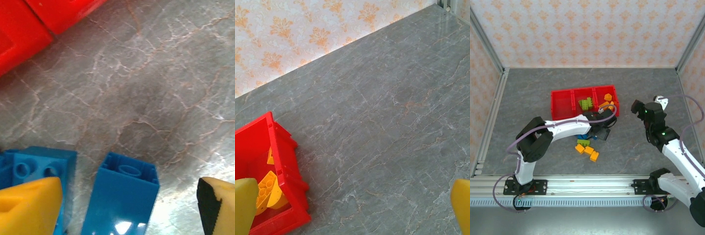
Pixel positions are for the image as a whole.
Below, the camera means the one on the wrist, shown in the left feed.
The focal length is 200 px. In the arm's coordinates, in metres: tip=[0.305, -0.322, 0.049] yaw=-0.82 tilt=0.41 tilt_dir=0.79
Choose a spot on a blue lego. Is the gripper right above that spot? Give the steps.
Blue lego: at (122, 200)
Going straight down, the gripper lands at: (127, 187)
Error right in the picture ≈ -0.002 m
Error up in the picture ≈ -0.006 m
Picture right, in the arm's axes = (cos(yaw), sin(yaw)) = (cos(-0.82), sin(-0.82)) = (0.682, -0.731)
Picture up, in the arm's axes = (-sin(yaw), cos(yaw)) = (0.731, 0.682)
Move = error right × picture right + error up × picture up = -0.002 × (0.682, -0.731) + (-0.006) × (0.731, 0.682) = (-0.006, -0.003) m
New position = tip + move = (0.305, -0.322) + (-0.006, -0.003) = (0.299, -0.325) m
Distance to move = √((-0.006)² + (-0.003)²) = 0.007 m
Lined up (within 0.02 m)? 0.007 < 0.02, so yes
